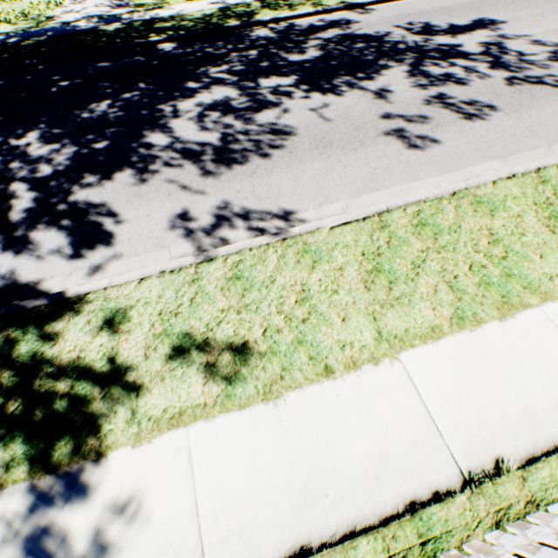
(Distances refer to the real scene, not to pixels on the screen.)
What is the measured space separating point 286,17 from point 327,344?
35.9ft

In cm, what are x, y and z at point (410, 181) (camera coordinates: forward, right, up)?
(457, 215, 159)

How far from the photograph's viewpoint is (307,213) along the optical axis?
432 cm

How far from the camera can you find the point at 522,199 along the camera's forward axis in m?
4.05

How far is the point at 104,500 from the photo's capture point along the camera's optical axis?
2422mm

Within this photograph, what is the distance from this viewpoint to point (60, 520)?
93.1 inches

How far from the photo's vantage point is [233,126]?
576 centimetres

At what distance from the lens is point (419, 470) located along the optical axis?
241 cm

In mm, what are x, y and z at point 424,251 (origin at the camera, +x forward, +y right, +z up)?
(3652, 1900, 360)

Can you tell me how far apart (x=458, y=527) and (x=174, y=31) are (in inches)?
500

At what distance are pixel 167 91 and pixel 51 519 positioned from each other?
26.3 feet

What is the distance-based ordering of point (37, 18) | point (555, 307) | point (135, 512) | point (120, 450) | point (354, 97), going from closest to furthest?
point (135, 512) → point (120, 450) → point (555, 307) → point (354, 97) → point (37, 18)

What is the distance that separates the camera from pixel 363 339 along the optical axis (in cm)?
306

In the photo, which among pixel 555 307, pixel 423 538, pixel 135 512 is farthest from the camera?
pixel 555 307

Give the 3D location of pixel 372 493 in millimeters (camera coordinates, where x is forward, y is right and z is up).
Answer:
(2344, 787, -1798)

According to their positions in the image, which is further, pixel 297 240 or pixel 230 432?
pixel 297 240

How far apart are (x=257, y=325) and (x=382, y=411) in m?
1.54

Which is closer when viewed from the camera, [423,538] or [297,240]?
[423,538]

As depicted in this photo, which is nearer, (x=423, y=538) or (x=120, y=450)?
(x=423, y=538)

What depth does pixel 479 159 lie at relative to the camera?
4777 mm

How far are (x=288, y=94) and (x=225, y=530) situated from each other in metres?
7.51

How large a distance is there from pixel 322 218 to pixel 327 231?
15.6 inches

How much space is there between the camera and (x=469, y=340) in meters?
2.99
